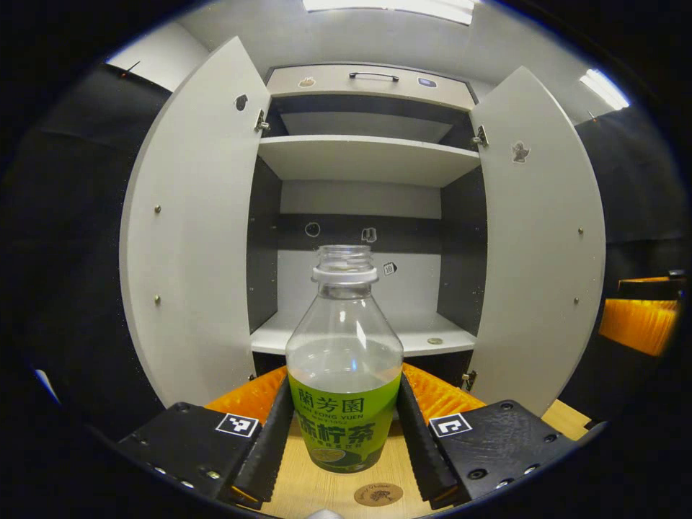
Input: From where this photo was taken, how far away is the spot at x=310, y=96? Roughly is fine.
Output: 38 centimeters
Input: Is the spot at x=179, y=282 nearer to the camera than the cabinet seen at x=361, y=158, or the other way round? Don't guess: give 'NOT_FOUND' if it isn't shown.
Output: The spot at x=179, y=282
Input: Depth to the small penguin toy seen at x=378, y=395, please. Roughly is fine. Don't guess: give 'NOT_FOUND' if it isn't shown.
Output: NOT_FOUND
